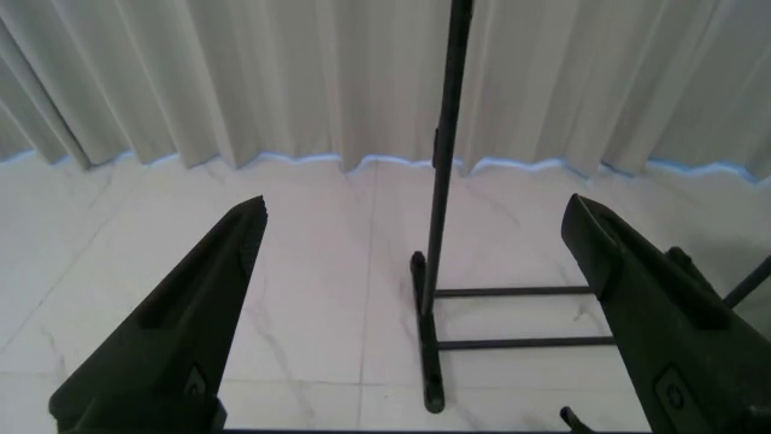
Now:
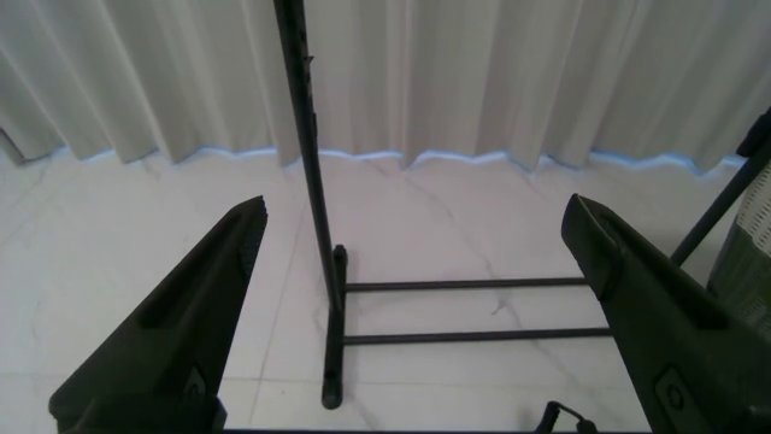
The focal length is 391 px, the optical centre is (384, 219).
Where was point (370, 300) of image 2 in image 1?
[455, 306]
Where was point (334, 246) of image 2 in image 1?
[414, 253]
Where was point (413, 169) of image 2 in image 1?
[473, 176]
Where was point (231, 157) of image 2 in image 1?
[291, 162]
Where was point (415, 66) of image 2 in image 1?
[486, 76]
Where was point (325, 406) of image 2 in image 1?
[429, 410]
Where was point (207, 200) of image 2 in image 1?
[276, 205]
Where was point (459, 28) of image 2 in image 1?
[532, 39]
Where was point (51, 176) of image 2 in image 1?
[116, 180]
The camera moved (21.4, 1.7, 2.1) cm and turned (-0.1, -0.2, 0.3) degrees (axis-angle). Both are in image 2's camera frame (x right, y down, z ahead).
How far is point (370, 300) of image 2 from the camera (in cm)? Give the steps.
In image 1: (455, 306)
Lens distortion: small
Corrected for the turn = (455, 306) rotated by (0.1, 0.2, -0.3) degrees = (457, 305)
Shift in x = 457 - 370 = 87 px
Pixels from centre = 457 - 384 = 73 px
Depth = (focal length * move right - pixels from centre * move ahead) / shift = (391 * 21.4 - 73 * 2.1) / 87 = (8367.4 - 153.3) / 87 = 8214.1 / 87 = 94.4 cm
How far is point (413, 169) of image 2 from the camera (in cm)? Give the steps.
In image 1: (473, 176)
Lens distortion: small
Corrected for the turn = (473, 176) rotated by (0.1, 0.2, -0.3) degrees = (474, 175)
Shift in x = 474 - 413 = 61 px
Pixels from centre = 474 - 384 = 90 px
Depth = (focal length * move right - pixels from centre * move ahead) / shift = (391 * 21.4 - 90 * 2.1) / 61 = (8367.4 - 189) / 61 = 8178.4 / 61 = 134.1 cm
